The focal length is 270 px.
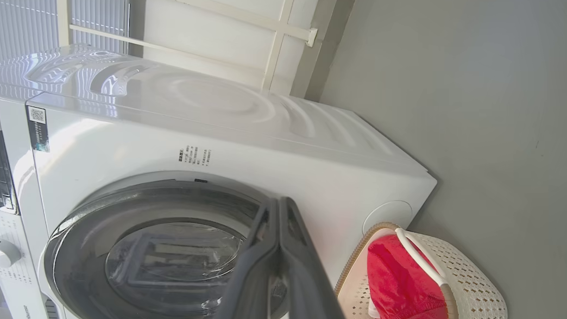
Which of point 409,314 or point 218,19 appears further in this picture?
point 218,19

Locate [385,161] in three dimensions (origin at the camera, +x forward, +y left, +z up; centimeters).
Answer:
(51.7, -19.6, -0.4)

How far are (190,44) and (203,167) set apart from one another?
34.71 inches

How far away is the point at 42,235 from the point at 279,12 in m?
1.088

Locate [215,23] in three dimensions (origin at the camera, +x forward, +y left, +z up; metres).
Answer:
(1.085, 0.280, 0.565)

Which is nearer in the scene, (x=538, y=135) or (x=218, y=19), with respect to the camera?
(x=538, y=135)

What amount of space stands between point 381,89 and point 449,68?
21.9cm

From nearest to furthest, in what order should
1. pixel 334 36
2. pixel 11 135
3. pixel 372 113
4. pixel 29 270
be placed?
pixel 11 135 → pixel 29 270 → pixel 372 113 → pixel 334 36

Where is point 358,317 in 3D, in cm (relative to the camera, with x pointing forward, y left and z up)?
(52.4, -14.9, -31.4)

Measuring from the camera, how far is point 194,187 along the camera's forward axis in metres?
0.378

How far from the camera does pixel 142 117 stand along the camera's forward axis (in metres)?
0.374

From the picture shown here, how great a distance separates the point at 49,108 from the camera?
32.6 centimetres

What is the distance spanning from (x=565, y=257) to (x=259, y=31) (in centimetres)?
113.8

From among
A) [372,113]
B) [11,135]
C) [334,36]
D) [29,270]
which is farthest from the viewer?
[334,36]

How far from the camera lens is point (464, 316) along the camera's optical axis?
0.297m

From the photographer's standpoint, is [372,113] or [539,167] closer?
[539,167]

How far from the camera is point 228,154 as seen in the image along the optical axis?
406mm

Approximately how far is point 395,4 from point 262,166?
0.671 meters

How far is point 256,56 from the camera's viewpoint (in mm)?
1169

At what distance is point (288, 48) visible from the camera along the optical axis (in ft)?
3.926

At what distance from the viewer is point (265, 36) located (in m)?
1.142

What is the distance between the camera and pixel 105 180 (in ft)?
1.260

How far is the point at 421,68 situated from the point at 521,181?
13.39 inches
